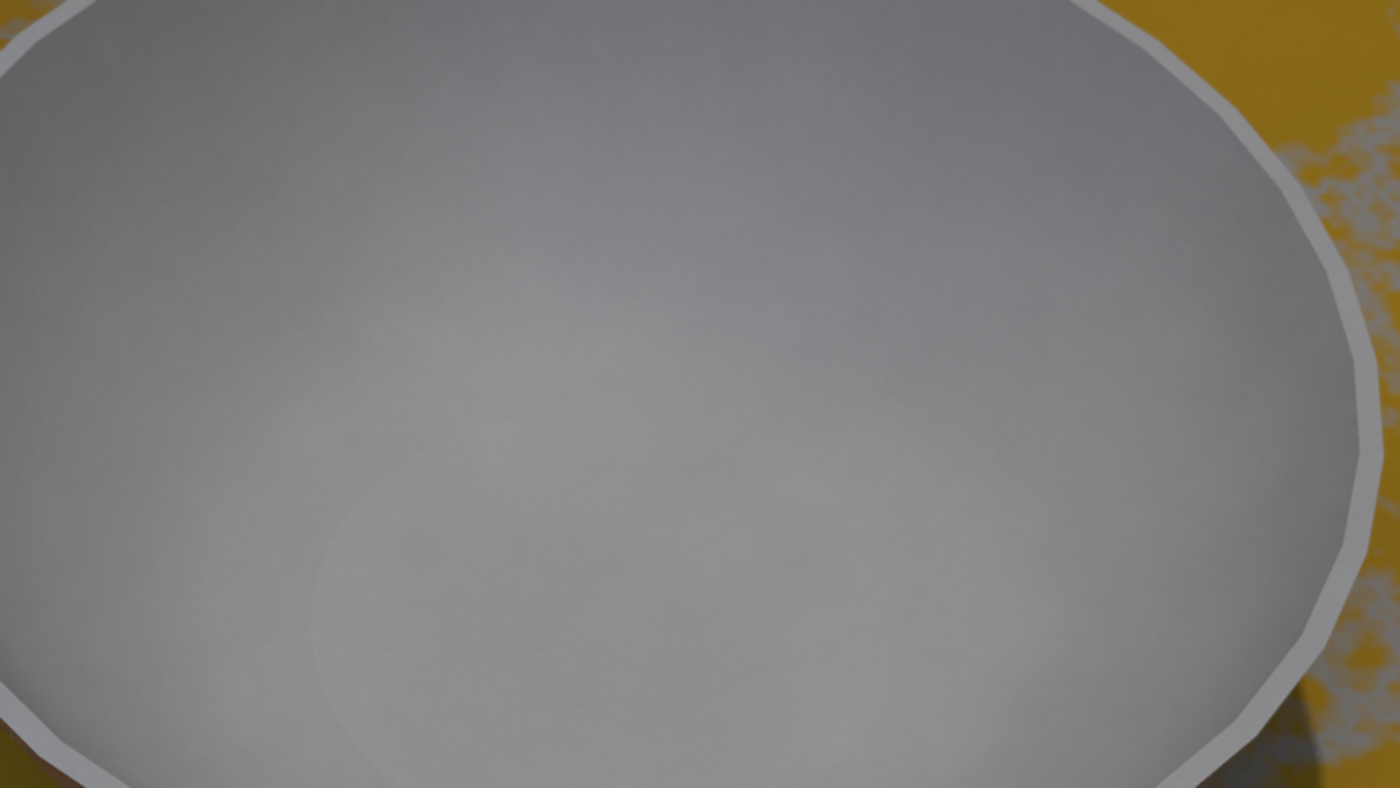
Could you work out the distance between the spot at x=874, y=720 and the spot at x=715, y=54? Give it in mm. Answer in a sentence. -> It comes to 107 mm.
Is distance camera to the spot at x=519, y=499 smaller than 200 mm? -> No
So how far away from us is the spot at x=737, y=445 in this picture? Give it in mm. Tell me briefly. -> 471 mm, roughly.
Could you estimate how far the spot at x=1245, y=763 is from the camera? Give it in mm. Tell me briefly. -> Looks like 442 mm.
what is distance of the spot at x=1336, y=662 to the camera
Give it in mm. Tell me briefly. -> Somewhere near 456 mm.
Along the viewing direction, how far away is the spot at x=715, y=54? Give it in mm. Tell me briefly. -> 479 mm.
